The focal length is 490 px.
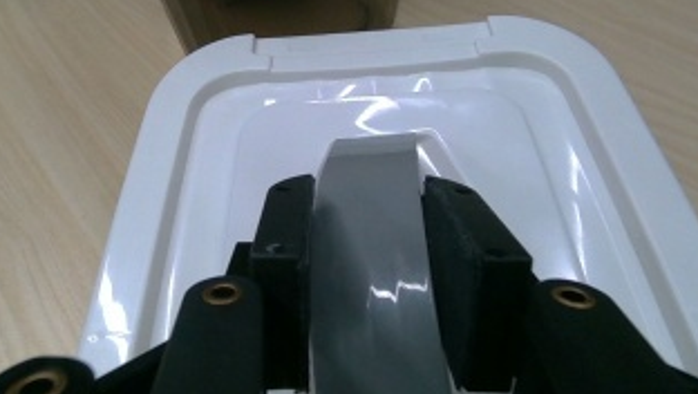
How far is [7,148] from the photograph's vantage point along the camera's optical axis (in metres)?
0.244

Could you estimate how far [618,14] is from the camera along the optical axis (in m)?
0.302

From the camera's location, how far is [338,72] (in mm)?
174

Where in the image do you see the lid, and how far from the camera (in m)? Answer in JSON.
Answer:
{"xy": [215, 135], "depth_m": 0.162}

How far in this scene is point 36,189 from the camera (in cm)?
22.9

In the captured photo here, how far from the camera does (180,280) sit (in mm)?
122

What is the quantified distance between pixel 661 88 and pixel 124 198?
0.875 feet

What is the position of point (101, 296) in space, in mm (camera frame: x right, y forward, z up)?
(-61, 117, -25)

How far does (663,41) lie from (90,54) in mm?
341

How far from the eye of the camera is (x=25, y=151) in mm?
243

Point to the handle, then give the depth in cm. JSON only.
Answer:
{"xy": [365, 247], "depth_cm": 8.3}

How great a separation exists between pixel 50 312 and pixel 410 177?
0.566ft

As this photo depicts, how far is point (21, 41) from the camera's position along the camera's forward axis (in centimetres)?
29.9

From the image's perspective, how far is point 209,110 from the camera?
171 mm

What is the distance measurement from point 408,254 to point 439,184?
0.017 metres

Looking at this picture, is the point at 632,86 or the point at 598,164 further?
the point at 632,86

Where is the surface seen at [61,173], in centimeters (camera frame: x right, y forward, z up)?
(-14.4, 23.4, 1.2)

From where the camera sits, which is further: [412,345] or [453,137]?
[453,137]

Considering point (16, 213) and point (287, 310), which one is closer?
point (287, 310)
